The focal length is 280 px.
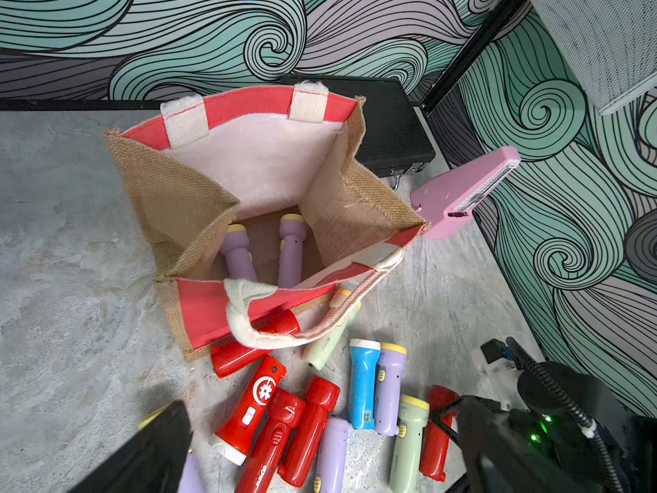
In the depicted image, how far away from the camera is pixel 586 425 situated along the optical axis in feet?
0.841

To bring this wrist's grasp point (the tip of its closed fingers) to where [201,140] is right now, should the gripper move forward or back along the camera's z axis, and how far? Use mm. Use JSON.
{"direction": "forward", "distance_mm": 161}

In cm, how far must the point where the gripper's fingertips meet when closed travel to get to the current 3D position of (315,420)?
31.2

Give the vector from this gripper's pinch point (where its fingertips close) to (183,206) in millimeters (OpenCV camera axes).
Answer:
(-140, -88, 173)

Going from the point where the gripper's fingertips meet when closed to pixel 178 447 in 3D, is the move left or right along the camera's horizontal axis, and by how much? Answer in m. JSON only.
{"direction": "left", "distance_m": 0.045}

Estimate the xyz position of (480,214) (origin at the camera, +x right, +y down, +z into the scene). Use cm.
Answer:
(41.3, -8.1, 76.2)

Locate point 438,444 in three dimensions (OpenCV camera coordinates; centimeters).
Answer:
(16.7, 28.2, 41.7)

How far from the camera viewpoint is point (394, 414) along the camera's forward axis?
1.336 feet

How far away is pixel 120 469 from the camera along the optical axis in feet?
0.206

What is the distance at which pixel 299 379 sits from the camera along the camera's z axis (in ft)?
1.335

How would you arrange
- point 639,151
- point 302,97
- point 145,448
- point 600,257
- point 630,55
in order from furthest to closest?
point 600,257, point 639,151, point 630,55, point 302,97, point 145,448

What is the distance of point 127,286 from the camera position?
0.365 meters

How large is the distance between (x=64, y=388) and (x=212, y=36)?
0.509 meters

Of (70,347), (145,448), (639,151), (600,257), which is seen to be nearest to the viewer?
(145,448)

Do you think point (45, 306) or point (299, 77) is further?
point (299, 77)

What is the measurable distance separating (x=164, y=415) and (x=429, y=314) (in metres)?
0.525

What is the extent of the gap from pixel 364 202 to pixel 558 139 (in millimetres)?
554

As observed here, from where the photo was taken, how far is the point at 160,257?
38.4cm

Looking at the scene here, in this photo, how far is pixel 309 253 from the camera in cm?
46.9

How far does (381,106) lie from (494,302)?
1.557 ft

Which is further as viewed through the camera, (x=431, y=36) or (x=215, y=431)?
(x=431, y=36)

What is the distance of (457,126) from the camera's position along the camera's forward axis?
768 millimetres

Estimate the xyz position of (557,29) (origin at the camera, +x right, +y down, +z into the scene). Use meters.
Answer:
(0.397, -0.351, 0.494)

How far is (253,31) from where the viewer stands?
1.550 feet

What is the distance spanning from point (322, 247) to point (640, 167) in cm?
59.0

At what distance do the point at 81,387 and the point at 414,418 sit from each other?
1.446 feet

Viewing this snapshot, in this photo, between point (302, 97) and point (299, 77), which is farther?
point (299, 77)
